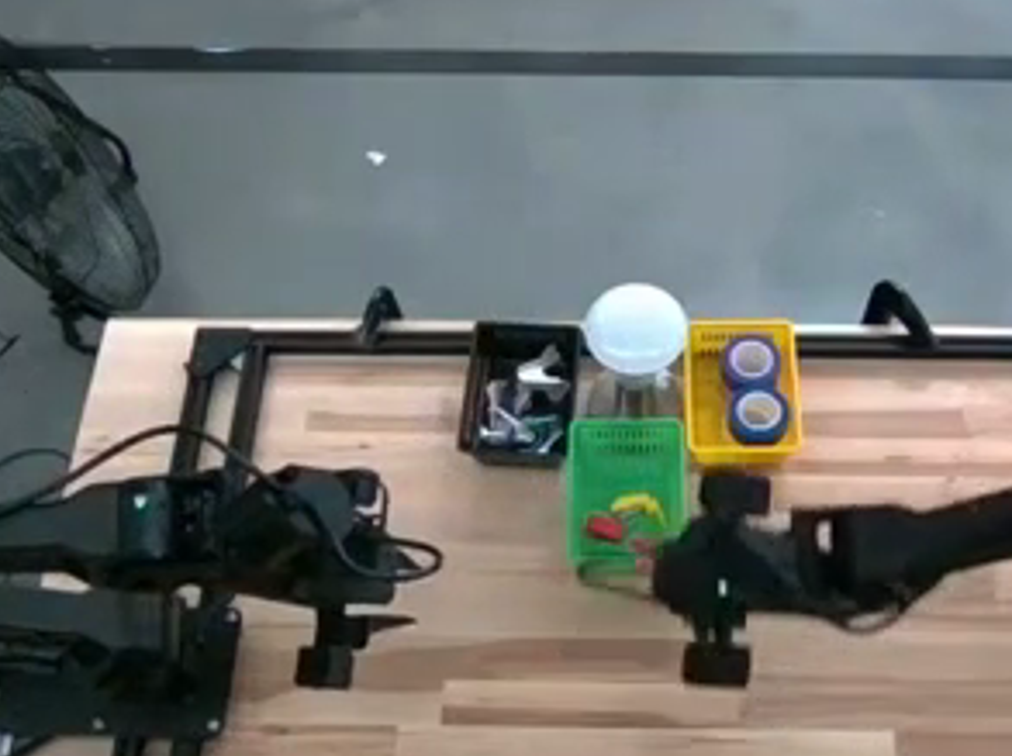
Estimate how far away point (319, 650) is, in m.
0.88
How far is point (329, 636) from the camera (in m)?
0.90
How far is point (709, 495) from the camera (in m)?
0.94
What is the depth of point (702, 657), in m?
0.92
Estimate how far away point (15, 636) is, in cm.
85.7
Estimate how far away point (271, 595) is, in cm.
84.8
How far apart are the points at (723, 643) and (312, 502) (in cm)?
35.9
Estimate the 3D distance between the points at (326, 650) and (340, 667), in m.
0.02
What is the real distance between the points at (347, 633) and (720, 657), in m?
0.31
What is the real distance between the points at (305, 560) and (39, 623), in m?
0.21
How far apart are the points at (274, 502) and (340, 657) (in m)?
0.17
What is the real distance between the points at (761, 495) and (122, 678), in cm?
56.0
